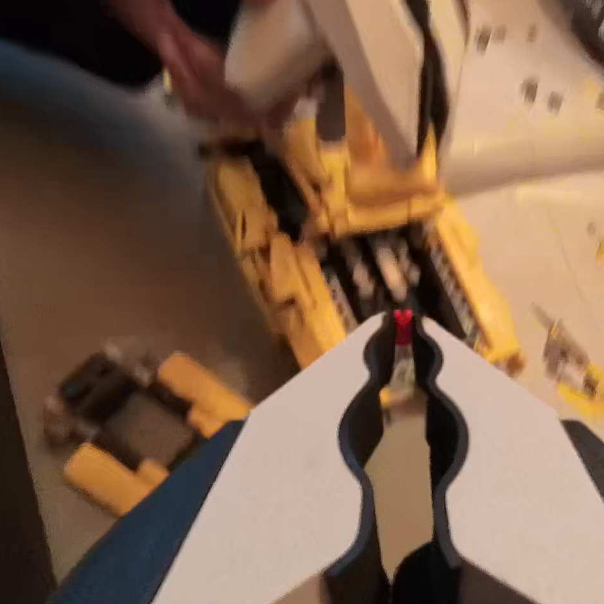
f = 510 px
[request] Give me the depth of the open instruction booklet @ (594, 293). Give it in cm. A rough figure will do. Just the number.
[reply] 32
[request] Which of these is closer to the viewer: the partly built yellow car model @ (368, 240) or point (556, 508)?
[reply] point (556, 508)
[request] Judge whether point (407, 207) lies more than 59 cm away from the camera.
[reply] nope
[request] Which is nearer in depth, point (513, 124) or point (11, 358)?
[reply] point (11, 358)
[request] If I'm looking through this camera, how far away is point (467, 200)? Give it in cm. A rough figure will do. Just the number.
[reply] 33
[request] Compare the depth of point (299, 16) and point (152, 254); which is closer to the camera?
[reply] point (299, 16)
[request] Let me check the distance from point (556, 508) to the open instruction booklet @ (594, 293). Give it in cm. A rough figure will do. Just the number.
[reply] 31
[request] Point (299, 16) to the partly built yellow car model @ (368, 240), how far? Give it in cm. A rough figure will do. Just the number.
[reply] 13
